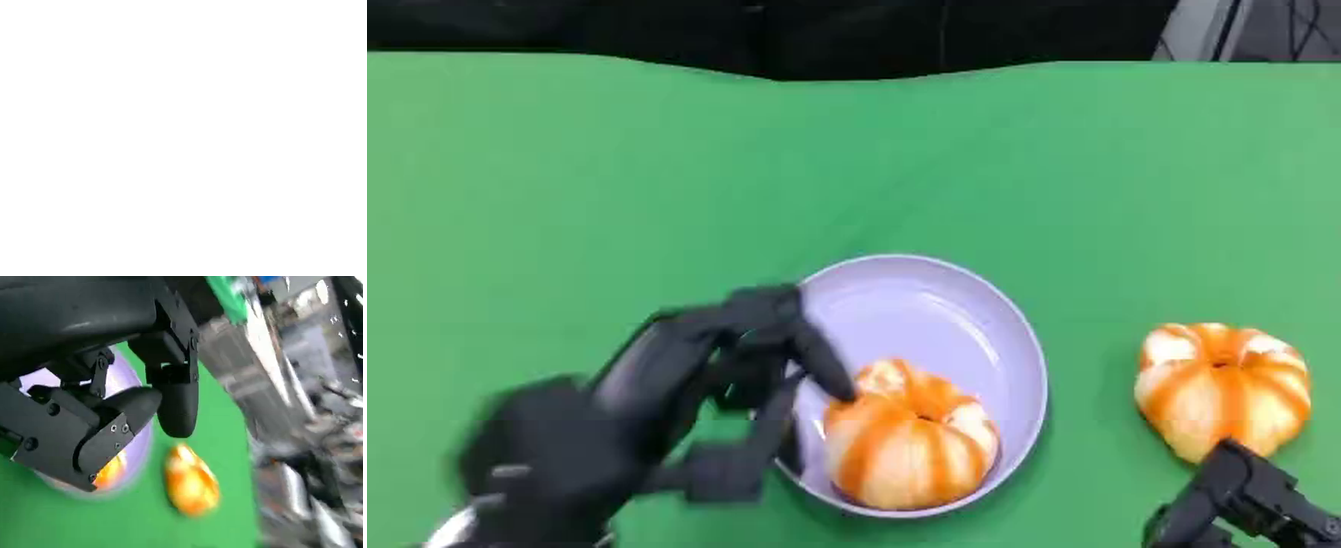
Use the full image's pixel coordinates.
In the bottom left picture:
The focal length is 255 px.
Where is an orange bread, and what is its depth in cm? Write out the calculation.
Position in the image: (191, 484)
Edges: (167, 455), (209, 511)
Apparent span = sqrt((209 - 167)^2 + (511 - 455)^2) = 70 px
Actual span ≈ 10.0 cm
Distance from the camera = focal length * actual span / apparent span = 255 * 10.0 / 70 = 36.4 cm
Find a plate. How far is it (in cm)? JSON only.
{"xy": [139, 445], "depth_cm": 34.1}
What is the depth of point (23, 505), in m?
0.211
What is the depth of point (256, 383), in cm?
152.2
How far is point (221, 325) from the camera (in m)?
1.116
